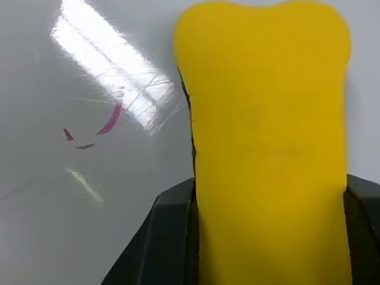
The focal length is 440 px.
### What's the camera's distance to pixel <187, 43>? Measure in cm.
9.8 cm

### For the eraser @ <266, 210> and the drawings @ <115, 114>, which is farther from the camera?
the drawings

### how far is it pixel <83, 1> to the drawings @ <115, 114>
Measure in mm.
34 mm

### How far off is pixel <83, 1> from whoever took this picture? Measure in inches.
4.8 in

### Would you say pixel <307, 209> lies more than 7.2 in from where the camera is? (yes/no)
no

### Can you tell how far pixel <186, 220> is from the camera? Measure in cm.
7.8 cm

